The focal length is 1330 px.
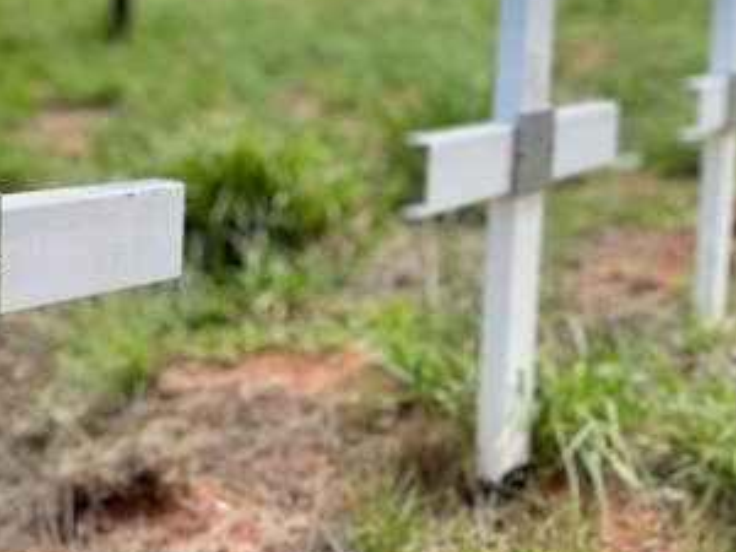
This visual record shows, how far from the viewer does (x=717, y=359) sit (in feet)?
10.1

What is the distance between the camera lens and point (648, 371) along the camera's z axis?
294cm

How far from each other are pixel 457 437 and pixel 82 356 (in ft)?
3.36

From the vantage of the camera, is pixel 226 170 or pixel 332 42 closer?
pixel 226 170

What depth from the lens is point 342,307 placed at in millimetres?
3538

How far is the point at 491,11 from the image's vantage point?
50.8ft

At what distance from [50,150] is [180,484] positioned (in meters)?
3.30

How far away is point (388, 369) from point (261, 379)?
328mm

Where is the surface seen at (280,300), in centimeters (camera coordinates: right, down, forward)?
(-23, 6, 359)

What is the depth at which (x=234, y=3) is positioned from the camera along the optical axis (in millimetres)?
13823

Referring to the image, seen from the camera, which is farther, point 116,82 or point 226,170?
point 116,82

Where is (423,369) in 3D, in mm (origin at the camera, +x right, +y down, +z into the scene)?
(117, 195, 2793)

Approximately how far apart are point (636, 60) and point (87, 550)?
7549mm

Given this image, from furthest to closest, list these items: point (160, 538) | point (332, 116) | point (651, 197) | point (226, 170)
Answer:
point (332, 116)
point (651, 197)
point (226, 170)
point (160, 538)

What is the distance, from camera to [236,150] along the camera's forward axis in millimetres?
4101

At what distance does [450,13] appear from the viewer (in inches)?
563

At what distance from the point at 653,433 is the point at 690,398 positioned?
0.13 m

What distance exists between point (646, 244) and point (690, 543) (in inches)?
87.9

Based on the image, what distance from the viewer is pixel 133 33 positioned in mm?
9693

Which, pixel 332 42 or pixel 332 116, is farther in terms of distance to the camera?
pixel 332 42

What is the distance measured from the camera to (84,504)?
8.48ft

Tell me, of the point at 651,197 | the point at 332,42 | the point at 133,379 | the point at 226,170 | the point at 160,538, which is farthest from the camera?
the point at 332,42

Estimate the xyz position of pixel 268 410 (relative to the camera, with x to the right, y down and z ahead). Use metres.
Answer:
(-0.21, 0.29, 2.90)
